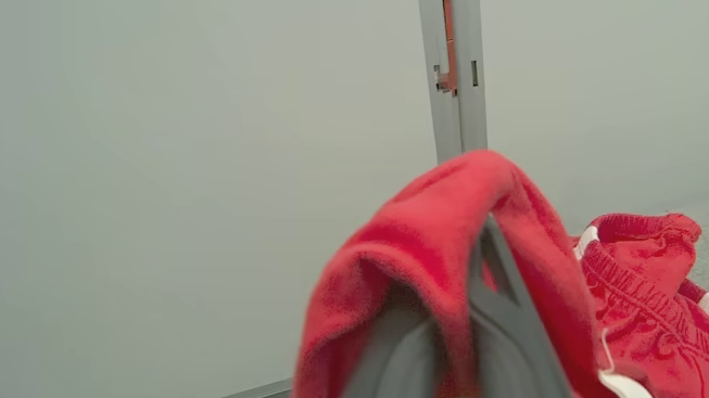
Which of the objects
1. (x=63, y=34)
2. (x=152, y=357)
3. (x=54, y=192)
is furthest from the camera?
(x=152, y=357)

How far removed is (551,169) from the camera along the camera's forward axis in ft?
2.534

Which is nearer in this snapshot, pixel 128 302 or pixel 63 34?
pixel 63 34

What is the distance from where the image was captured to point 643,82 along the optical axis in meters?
0.737

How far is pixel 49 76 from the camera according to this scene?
24.94 inches

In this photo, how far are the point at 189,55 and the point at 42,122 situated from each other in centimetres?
17.7

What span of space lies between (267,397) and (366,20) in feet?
1.980

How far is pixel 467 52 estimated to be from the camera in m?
0.695

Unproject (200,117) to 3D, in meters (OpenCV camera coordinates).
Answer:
(-0.183, -0.099, 0.675)

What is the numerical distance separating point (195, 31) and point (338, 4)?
167 mm

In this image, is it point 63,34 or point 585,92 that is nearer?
point 63,34

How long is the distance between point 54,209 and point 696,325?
0.686 m

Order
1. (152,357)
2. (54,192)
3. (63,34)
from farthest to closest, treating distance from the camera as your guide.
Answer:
(152,357), (54,192), (63,34)

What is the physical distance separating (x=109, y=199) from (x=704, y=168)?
88.3 cm

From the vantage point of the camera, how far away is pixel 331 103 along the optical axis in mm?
692

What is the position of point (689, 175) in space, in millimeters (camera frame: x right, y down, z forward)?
(556, -38, 809)

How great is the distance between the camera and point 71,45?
0.624m

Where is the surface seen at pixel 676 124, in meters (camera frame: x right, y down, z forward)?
(0.509, -0.118, 0.771)

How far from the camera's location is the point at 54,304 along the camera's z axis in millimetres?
732

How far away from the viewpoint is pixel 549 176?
2.537 ft

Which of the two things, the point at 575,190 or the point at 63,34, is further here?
the point at 575,190

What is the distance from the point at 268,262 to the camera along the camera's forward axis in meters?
0.758

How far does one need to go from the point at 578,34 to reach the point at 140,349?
0.741 m
